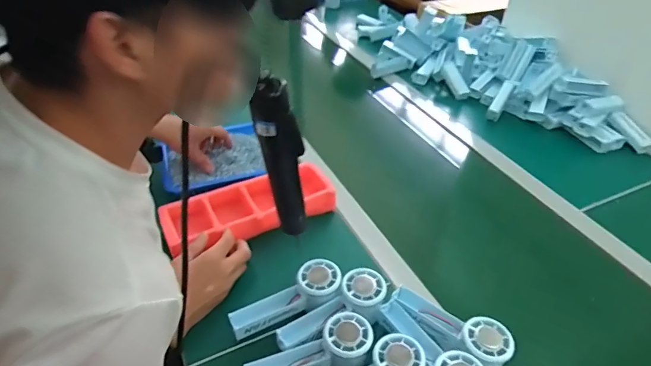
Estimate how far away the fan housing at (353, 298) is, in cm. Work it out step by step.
Opposite edges: (282, 350), (378, 272)
Physical size across the line of sight ≈ 15.8 cm
Size in pixels = √((378 − 282)² + (350 − 272)²) = 124 px
Focal length ≈ 430 px
Depth = focal length × physical size / size in pixels = 430 × 15.8 / 124 = 54.8 cm
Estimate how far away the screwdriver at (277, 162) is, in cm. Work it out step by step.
Opposite edges: (260, 75), (303, 231)
Physical size across the line of sight ≈ 17.1 cm
Size in pixels = √((303 − 260)² + (231 − 75)²) = 162 px
Depth = focal length × physical size / size in pixels = 430 × 17.1 / 162 = 45.4 cm
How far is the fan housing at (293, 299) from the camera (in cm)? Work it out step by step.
Opposite edges: (230, 325), (340, 270)
Physical size across the line of sight ≈ 15.8 cm
Size in pixels = √((340 − 230)² + (325 − 270)²) = 123 px
Depth = focal length × physical size / size in pixels = 430 × 15.8 / 123 = 55.2 cm
